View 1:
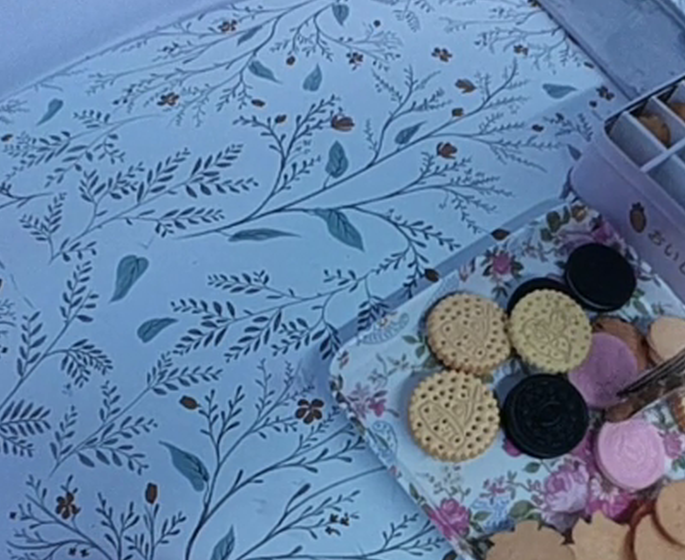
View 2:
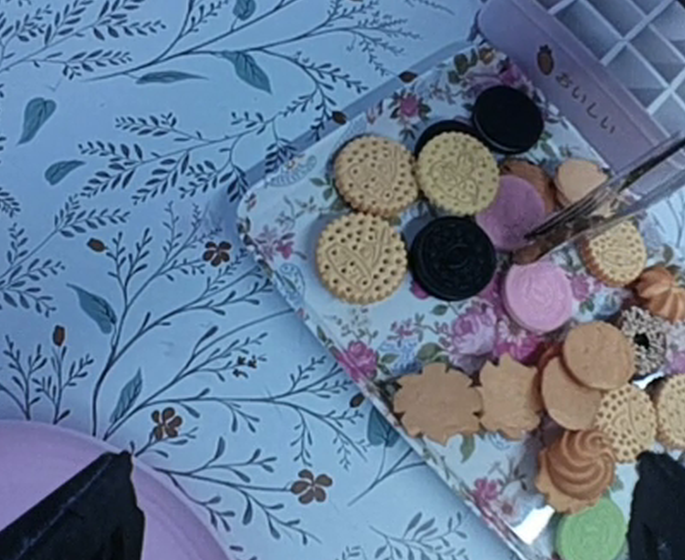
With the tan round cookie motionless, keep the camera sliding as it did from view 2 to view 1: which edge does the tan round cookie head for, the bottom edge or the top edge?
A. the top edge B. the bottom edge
B. the bottom edge
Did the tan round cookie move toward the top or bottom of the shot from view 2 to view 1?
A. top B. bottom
B. bottom
